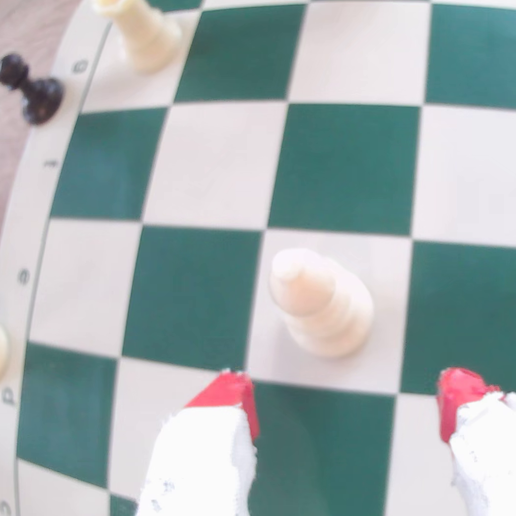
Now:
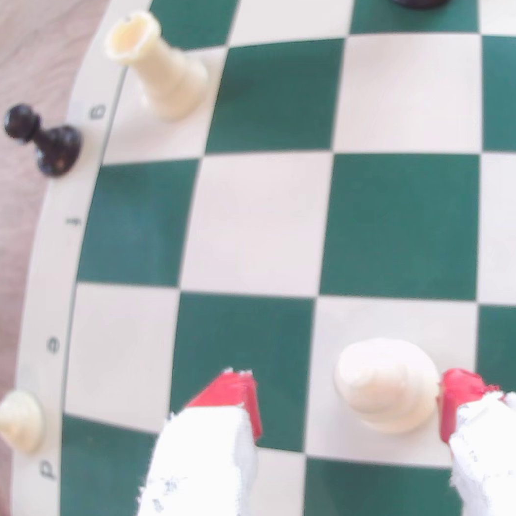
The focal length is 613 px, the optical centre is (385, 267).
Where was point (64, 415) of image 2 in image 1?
[29, 343]
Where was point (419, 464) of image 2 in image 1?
[352, 389]
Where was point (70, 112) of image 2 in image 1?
[55, 66]
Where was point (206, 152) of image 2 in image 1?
[175, 101]
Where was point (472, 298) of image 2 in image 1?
[408, 235]
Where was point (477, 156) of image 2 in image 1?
[418, 108]
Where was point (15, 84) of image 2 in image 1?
[7, 43]
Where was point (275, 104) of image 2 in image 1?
[239, 60]
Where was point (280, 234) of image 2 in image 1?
[236, 173]
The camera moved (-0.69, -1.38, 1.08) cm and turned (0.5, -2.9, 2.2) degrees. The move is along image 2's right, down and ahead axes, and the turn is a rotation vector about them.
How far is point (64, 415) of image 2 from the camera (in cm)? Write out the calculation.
In image 1: (29, 343)
Lens distortion: too large to triangulate
Estimated depth ≈ 14.1 cm
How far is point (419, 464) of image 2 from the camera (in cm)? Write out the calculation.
In image 1: (352, 389)
Lens distortion: too large to triangulate
Estimated depth ≈ 12.6 cm
